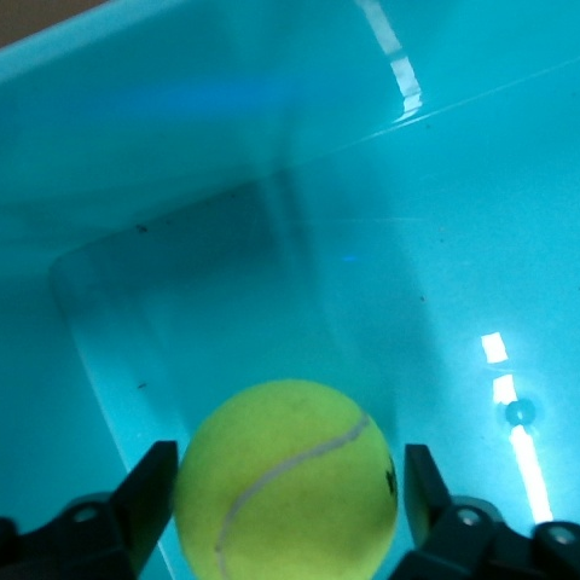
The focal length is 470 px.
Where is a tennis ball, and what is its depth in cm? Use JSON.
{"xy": [286, 492], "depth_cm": 11.4}
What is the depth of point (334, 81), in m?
0.108
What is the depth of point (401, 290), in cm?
16.4
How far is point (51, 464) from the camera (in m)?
0.152
